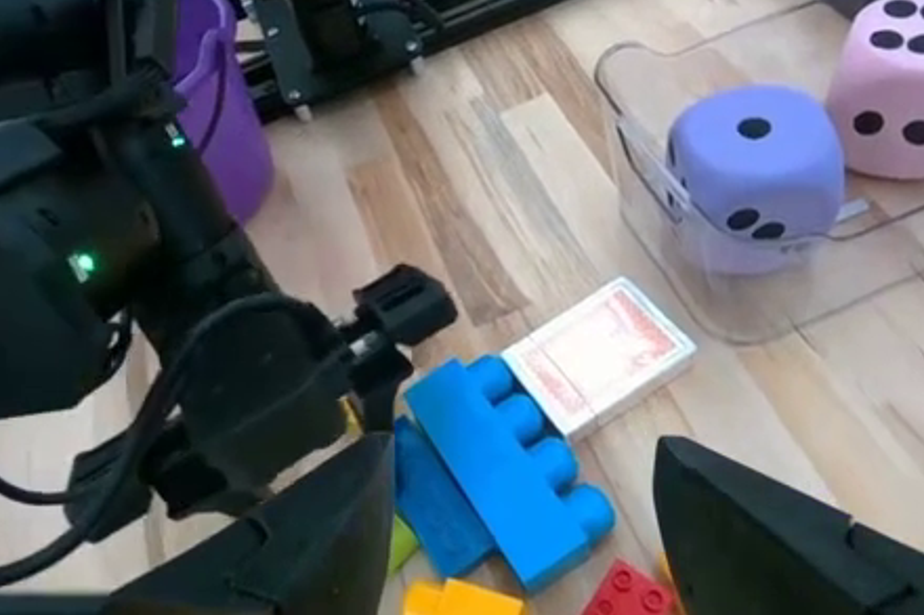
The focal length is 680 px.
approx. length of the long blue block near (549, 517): 130 millimetres
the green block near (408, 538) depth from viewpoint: 357 millimetres
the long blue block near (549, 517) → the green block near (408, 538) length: 76 millimetres
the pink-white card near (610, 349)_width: 89 millimetres
